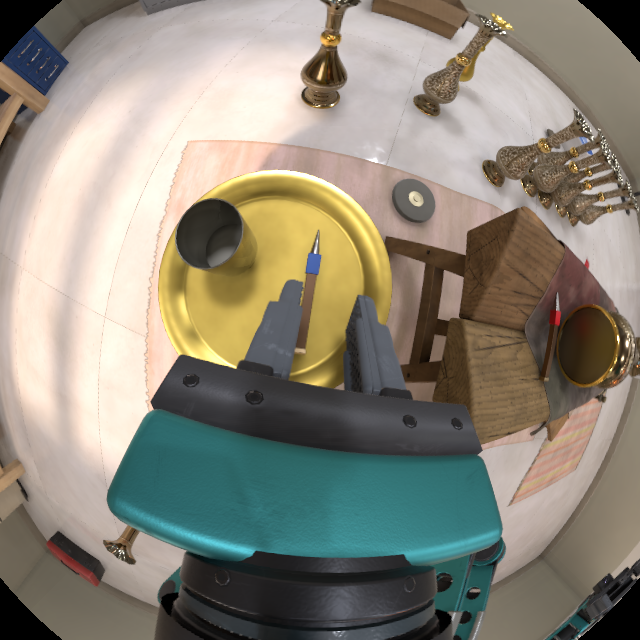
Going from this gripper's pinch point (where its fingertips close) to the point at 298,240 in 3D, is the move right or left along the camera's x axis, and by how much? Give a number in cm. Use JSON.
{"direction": "left", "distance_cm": 2.4}

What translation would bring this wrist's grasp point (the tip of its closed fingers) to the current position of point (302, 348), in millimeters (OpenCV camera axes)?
(-19, 34, 67)

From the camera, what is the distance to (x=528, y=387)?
8.59 inches

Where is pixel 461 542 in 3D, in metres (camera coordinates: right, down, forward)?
(0.032, 0.050, 0.033)

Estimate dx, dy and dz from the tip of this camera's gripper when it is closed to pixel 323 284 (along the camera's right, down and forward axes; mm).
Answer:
(0, -25, 76)

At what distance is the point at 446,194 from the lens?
21.32 inches

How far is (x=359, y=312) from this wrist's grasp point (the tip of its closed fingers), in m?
0.028

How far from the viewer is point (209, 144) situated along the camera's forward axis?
1.542ft

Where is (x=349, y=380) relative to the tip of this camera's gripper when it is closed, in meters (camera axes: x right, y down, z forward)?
(0.011, 0.037, -0.036)

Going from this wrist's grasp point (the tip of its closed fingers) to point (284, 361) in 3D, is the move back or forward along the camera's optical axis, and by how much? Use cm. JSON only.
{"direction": "back", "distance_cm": 6.6}

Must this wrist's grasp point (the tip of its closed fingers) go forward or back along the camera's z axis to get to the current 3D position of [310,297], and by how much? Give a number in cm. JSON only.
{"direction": "forward", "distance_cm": 6.3}

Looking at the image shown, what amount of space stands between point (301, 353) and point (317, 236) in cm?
10.6

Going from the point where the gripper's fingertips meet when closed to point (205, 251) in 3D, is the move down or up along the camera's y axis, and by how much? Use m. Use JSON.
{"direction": "up", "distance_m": 0.057}

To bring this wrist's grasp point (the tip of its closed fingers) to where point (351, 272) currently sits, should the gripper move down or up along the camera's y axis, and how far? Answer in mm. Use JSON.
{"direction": "up", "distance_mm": 37}

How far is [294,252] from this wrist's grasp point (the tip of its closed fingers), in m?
0.094

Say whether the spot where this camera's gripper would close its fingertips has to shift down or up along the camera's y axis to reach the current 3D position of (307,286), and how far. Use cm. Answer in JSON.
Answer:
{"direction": "up", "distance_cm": 2.1}

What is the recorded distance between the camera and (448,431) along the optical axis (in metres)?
0.062

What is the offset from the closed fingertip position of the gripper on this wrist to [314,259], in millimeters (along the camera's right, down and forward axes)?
(-8, -45, 59)
